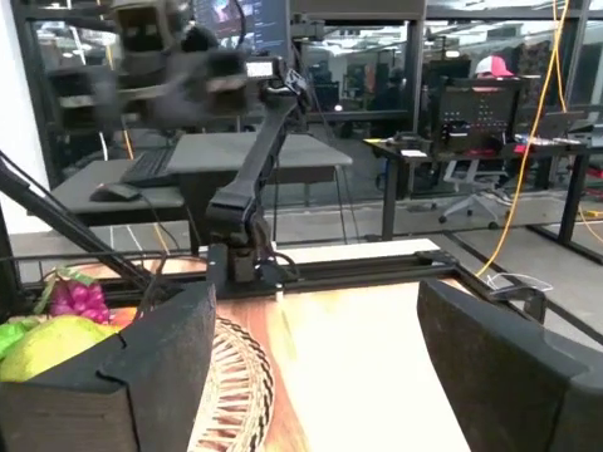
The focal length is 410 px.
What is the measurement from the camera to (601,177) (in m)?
3.753

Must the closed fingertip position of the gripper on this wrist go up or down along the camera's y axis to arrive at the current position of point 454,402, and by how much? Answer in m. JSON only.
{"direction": "down", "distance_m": 0.020}

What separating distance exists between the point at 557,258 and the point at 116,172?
2780 millimetres

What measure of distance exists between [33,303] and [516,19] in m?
4.179

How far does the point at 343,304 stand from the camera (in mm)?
630

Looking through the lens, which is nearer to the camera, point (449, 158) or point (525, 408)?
point (525, 408)

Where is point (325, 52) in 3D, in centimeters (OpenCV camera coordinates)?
(20.7, -149.1, 348.2)

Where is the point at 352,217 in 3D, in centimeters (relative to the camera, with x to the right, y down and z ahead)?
(42.8, -7.0, 347.1)

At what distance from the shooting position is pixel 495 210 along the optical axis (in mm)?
3486

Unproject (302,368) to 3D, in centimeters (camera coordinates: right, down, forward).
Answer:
(0.0, 17.1, 48.9)

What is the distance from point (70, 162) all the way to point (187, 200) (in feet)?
9.778

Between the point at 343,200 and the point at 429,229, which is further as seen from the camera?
the point at 343,200

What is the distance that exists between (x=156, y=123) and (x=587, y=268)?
2.983 meters

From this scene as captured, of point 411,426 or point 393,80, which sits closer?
point 411,426

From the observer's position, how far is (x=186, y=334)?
0.080 meters

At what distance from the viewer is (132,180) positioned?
1.044 meters

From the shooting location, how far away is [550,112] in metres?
2.463

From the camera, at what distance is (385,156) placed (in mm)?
2546

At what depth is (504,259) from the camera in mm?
2748

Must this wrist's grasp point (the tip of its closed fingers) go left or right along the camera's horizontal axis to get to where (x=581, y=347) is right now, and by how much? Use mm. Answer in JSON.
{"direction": "right", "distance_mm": 40}

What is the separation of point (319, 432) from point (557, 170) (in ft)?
13.686

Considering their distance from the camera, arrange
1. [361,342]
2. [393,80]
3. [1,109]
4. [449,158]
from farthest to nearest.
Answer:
[393,80], [1,109], [449,158], [361,342]

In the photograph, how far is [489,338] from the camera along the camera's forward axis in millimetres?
76

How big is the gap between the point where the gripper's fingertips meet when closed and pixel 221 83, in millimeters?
326

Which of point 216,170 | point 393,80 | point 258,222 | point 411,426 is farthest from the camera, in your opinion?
point 393,80

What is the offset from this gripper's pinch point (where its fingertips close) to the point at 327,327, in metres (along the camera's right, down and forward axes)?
(0.030, 0.123, 0.462)

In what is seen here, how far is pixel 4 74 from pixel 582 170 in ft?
13.649
